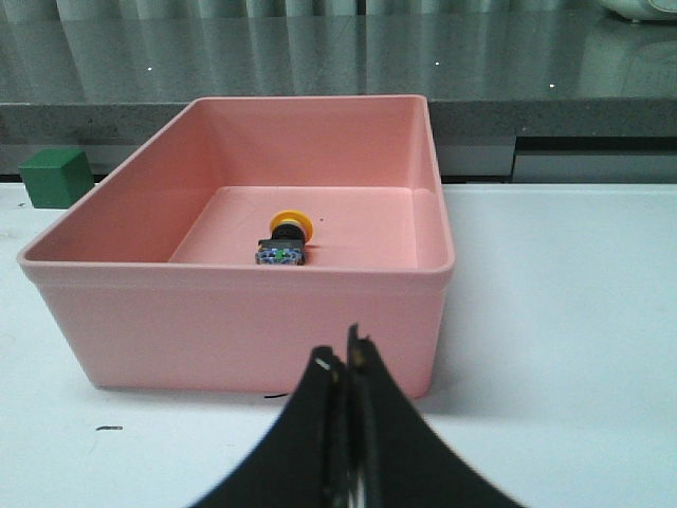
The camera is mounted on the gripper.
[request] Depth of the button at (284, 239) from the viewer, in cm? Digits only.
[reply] 43.5
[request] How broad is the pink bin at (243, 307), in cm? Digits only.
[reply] 24.3
